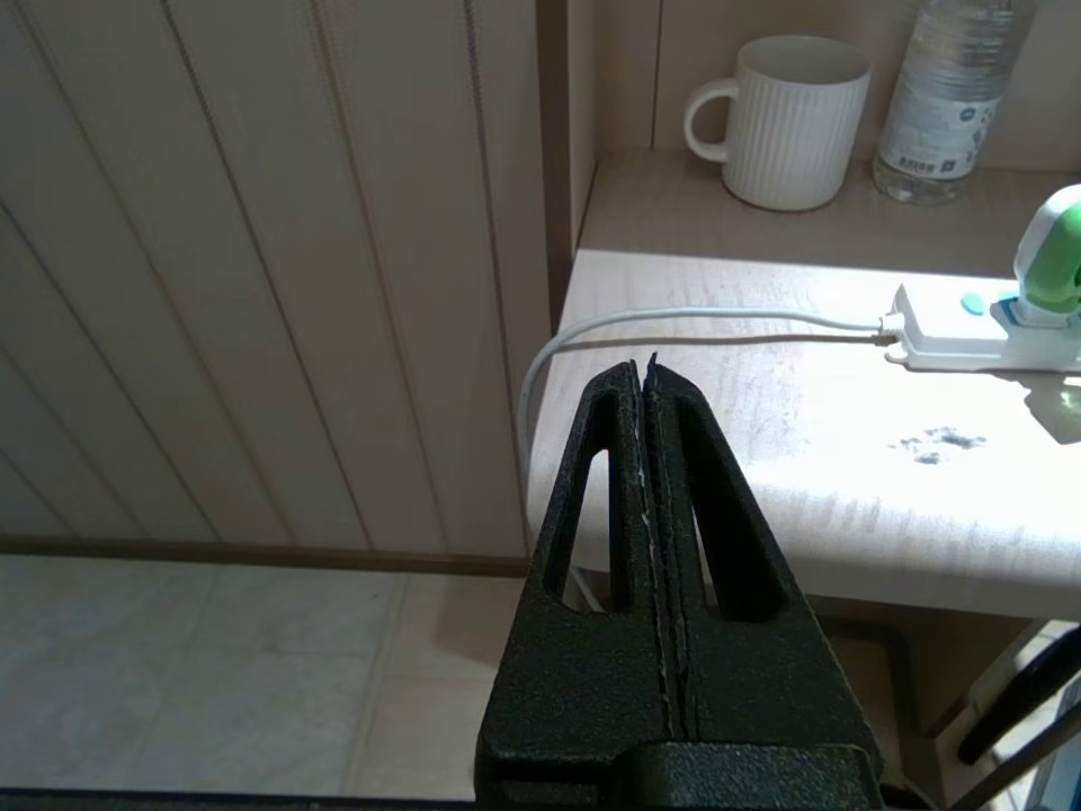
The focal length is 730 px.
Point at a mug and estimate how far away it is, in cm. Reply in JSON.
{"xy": [796, 88], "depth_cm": 48.0}
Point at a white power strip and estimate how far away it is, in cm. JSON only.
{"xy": [957, 330], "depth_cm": 40.6}
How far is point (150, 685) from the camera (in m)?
1.191
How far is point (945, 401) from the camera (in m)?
0.401
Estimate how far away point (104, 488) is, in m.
1.201
